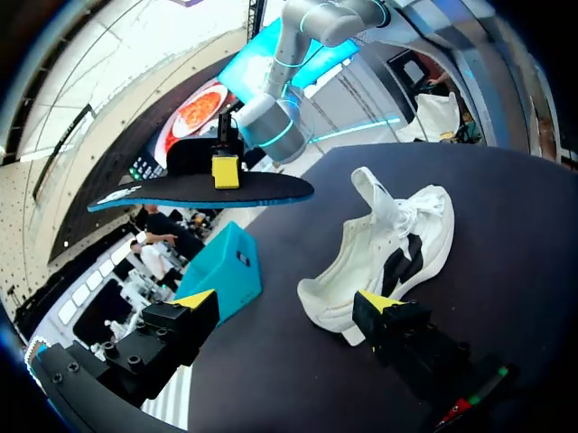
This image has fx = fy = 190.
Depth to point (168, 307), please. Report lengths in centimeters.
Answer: 6.8
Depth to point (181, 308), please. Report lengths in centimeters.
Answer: 6.9
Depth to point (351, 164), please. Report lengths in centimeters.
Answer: 69.0
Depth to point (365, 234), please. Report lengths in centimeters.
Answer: 25.1
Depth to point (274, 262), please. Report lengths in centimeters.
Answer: 56.7
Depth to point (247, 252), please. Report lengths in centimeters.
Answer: 63.8
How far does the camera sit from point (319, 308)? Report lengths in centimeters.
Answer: 20.2
